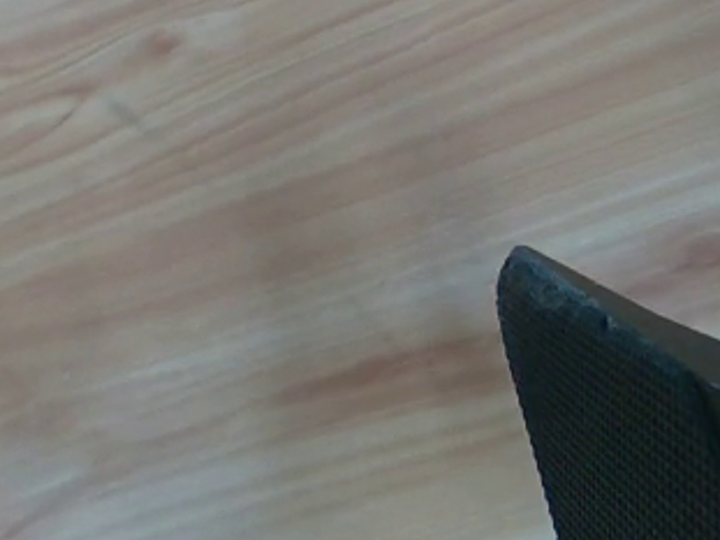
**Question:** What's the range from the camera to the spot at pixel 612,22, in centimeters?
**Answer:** about 25.1 cm

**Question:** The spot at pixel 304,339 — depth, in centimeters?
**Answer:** about 24.3 cm

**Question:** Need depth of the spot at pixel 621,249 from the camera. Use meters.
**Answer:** about 0.242 m

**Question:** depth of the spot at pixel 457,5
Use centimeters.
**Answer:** about 25.4 cm

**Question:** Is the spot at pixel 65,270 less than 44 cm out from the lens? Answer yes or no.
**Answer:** yes

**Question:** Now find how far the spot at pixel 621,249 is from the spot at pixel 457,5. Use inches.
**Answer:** about 3.2 in

